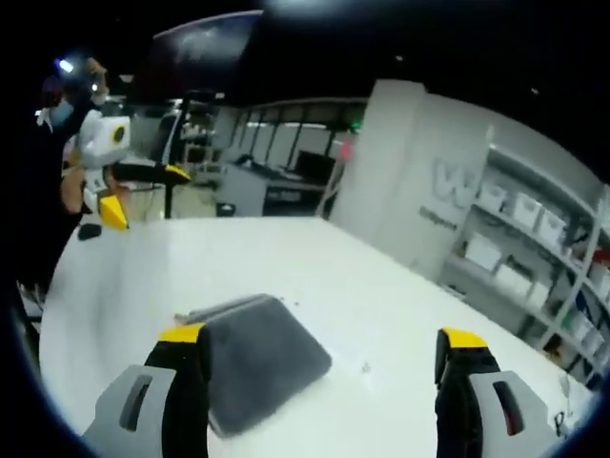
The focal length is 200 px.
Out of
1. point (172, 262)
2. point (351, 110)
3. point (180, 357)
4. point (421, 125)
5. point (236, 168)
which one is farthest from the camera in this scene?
point (351, 110)

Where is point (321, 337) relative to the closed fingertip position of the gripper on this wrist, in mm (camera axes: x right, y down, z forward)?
(-3, 136, 230)

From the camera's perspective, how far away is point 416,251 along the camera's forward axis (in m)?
2.348

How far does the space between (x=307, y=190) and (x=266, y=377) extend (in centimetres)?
256.6

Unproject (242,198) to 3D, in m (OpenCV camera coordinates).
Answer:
(-0.987, -0.518, 2.503)

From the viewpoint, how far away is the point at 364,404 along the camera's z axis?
0.233m

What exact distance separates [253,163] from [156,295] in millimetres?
2936

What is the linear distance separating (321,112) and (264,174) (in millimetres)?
2303

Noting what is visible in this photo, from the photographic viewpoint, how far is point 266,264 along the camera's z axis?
0.542 m

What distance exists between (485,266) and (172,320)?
2315 millimetres

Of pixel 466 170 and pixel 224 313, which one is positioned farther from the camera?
pixel 466 170

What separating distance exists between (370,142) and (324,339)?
8.738 feet

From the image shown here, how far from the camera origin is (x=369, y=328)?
0.415 metres

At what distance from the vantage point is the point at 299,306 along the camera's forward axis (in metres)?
0.426

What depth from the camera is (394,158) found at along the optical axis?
2.299 meters

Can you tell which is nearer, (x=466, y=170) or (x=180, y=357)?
(x=180, y=357)

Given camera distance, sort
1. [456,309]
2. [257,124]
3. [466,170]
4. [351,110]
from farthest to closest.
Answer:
1. [257,124]
2. [351,110]
3. [466,170]
4. [456,309]

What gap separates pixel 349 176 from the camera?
2716 mm

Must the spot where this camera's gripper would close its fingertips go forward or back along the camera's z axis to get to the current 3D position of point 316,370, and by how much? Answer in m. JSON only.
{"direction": "forward", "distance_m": 0.113}

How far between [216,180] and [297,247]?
370.9 cm

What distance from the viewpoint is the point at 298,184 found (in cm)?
247.8

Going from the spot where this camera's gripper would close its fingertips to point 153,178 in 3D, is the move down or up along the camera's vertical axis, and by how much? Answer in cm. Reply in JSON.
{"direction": "up", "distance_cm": 14.8}

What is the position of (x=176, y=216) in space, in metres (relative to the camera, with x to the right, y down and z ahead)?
(-1.870, -0.295, 2.205)

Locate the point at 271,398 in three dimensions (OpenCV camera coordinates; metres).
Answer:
(-0.057, 0.197, 0.187)

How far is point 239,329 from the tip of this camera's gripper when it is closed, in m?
0.182

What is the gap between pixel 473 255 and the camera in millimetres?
1594
